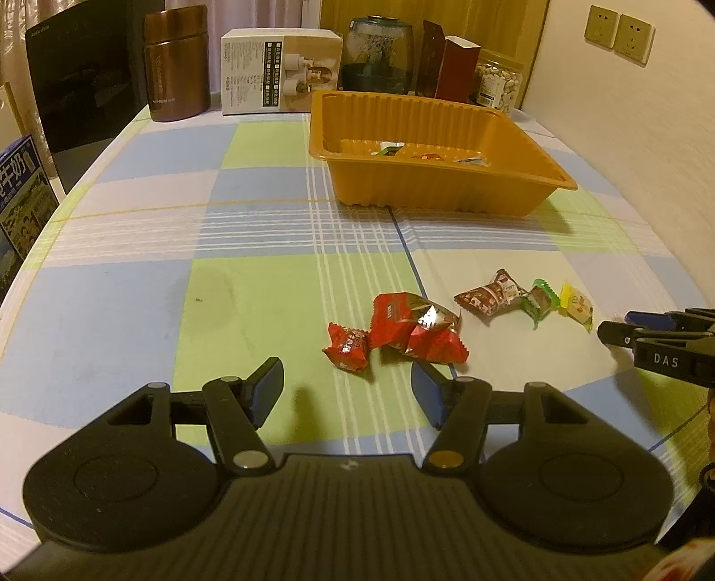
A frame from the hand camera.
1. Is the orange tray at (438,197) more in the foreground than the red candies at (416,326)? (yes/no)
no
